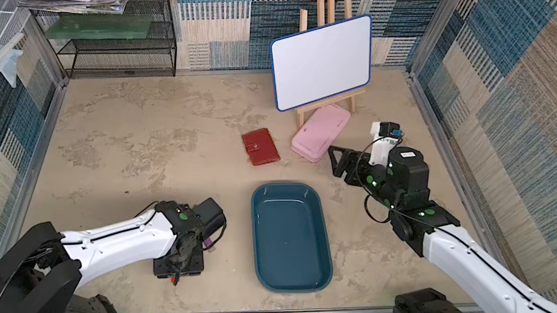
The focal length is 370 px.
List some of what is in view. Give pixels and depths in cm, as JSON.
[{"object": "blue framed whiteboard", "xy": [327, 62], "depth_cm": 95.7}, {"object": "black wire shelf", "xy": [153, 56], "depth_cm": 121.6}, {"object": "green board on shelf", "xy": [65, 26], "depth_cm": 101.8}, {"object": "red leather wallet", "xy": [262, 148], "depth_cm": 103.1}]
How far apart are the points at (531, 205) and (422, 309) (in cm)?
39.4
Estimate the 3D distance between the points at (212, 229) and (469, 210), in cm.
69.3
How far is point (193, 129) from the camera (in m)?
1.090
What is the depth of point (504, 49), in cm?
87.2
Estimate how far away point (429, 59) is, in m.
1.190
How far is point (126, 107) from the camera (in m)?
1.151
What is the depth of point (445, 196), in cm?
95.5
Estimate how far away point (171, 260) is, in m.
0.694
